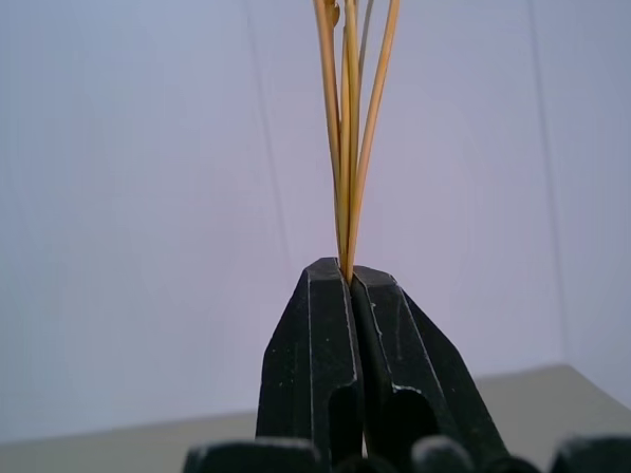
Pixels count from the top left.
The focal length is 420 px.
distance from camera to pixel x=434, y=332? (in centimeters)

About 6.9 cm.

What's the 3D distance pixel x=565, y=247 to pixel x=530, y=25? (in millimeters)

About 334 mm.

